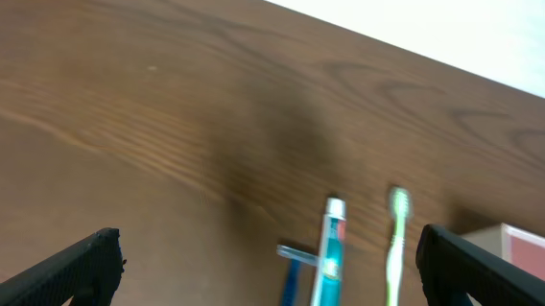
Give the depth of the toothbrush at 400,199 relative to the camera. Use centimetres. The camera is 36.5 cm from the toothbrush at 400,199.
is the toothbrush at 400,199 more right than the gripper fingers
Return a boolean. true
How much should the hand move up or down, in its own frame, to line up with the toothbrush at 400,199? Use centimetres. The gripper's vertical error to the toothbrush at 400,199, expressed in its own frame, is 15.7 cm down.
